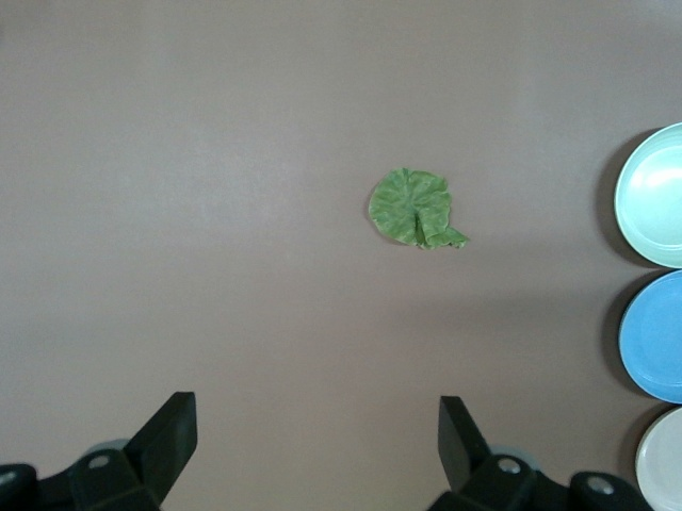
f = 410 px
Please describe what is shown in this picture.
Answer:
A green leaf lies on a plain greyish-beige surface, with three round dishes partly visible along the right edge and black gripper parts at the bottom.
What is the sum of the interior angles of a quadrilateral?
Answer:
The interior angles of a quadrilateral add up to 360 degrees.
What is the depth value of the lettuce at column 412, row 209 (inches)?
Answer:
23.1
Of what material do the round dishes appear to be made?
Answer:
They appear to be made of plastic.
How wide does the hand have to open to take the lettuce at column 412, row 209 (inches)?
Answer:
4.6
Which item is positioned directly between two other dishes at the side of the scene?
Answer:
The blue dish is between the pale green dish and the white dish.
